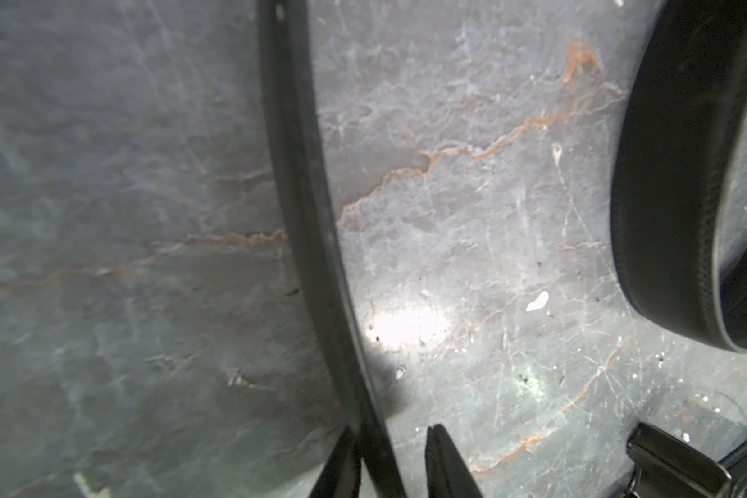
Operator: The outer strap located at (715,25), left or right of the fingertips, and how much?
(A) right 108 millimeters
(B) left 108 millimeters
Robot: (A) right 108 millimeters
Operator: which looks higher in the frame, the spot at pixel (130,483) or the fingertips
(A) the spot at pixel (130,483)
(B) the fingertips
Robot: (B) the fingertips
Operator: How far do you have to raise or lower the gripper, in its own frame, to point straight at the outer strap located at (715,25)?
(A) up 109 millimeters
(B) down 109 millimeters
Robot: (A) up 109 millimeters
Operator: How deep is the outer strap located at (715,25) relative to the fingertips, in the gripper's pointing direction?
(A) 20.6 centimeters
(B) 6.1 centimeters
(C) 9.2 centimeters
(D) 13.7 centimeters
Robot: (B) 6.1 centimeters
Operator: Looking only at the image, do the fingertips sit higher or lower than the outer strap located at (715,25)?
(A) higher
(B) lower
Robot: (B) lower
